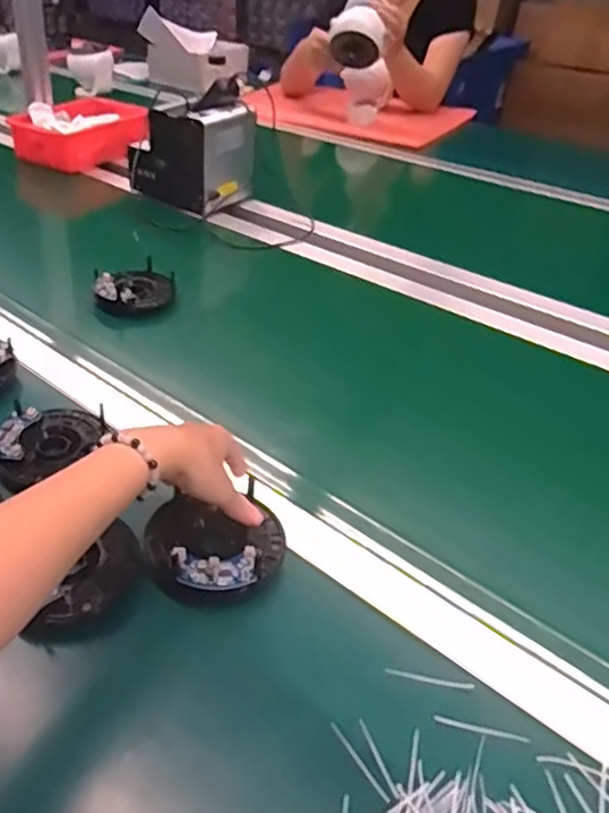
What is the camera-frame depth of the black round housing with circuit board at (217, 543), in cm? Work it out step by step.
Opposite edges: (143, 543), (286, 543)
Real size across the view ~ 10.6 cm
Size in pixels = 286 - 143 = 143 px
Focal length ~ 670 px
Distance from the camera = focal length * real size / size in pixels = 670 * 10.6 / 143 = 49.7 cm
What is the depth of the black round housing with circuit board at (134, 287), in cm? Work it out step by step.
Opposite edges: (92, 287), (176, 287)
Real size across the view ~ 10.5 cm
Size in pixels = 176 - 92 = 84 px
Distance from the camera = focal length * real size / size in pixels = 670 * 10.5 / 84 = 83.8 cm
